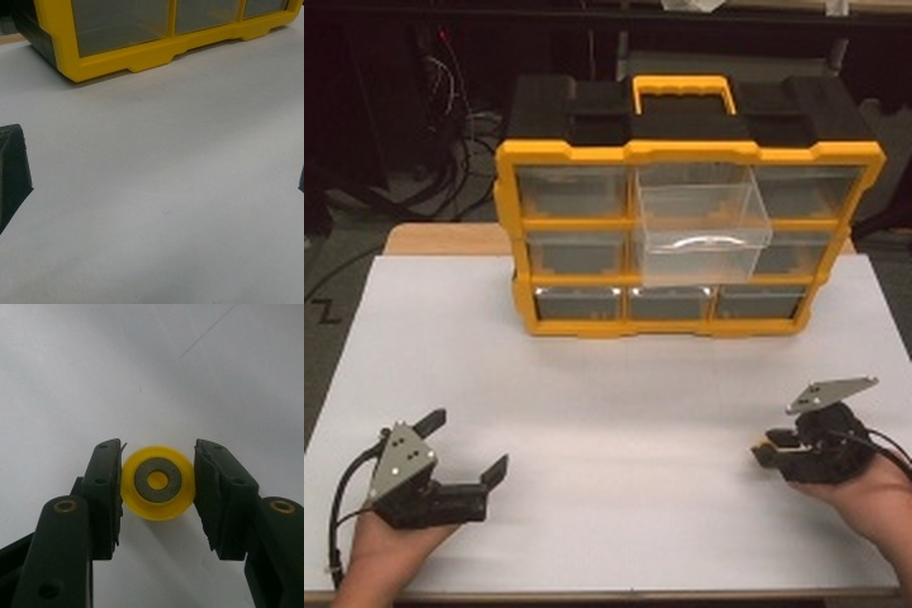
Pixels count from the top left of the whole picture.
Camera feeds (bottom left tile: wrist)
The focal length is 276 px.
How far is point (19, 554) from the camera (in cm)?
6.5
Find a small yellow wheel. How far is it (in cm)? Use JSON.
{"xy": [158, 482], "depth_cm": 9.0}
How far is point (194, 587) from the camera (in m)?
0.121
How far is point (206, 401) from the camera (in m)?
0.146
